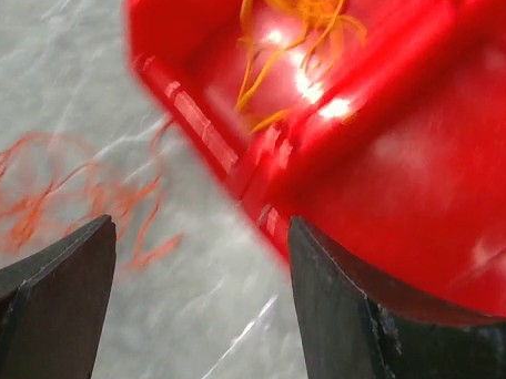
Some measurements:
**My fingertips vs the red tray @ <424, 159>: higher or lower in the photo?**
In the photo, the fingertips appear lower than the red tray @ <424, 159>.

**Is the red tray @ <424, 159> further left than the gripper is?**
No

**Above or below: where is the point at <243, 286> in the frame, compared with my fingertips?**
The point at <243, 286> appears below the fingertips in the frame.

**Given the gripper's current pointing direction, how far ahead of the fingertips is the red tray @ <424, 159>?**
Around 0.085 m to go.

